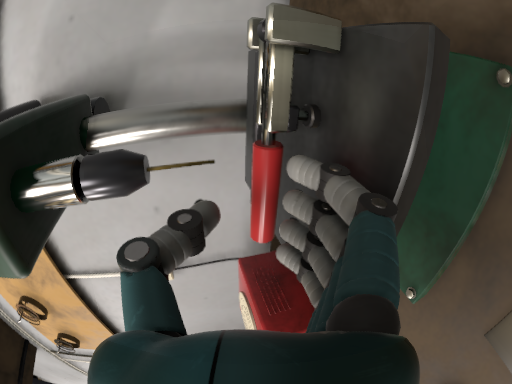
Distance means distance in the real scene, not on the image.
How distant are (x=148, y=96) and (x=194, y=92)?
10.9 centimetres

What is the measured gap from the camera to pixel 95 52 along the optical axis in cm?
33.0

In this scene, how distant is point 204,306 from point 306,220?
0.95 meters

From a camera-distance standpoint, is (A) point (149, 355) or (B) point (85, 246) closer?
(A) point (149, 355)

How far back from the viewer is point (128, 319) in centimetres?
6.3

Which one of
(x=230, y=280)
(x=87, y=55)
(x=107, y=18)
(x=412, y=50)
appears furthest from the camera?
(x=230, y=280)

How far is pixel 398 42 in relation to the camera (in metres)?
0.07

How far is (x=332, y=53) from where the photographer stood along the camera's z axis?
11.2cm

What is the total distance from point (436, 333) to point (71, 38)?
844 millimetres

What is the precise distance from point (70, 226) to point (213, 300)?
65.3 cm

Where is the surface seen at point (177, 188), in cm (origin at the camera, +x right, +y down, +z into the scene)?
(-21.3, -0.9, 57.0)

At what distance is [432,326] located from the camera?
17.5 centimetres

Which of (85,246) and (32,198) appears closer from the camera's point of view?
(32,198)

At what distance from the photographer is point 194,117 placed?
30.8 cm

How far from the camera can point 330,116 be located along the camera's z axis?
134mm

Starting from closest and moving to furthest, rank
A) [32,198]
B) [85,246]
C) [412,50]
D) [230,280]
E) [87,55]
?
[412,50] → [32,198] → [87,55] → [85,246] → [230,280]

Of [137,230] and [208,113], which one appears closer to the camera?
[208,113]

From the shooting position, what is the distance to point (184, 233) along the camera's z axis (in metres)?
0.11

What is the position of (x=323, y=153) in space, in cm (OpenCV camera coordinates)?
(4.8, -2.7, 14.9)

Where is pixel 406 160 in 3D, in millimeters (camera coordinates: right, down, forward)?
(68, -14, 83)

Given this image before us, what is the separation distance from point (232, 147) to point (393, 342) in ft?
1.83

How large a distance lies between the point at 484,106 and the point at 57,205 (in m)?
0.36

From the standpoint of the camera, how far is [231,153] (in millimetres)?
568
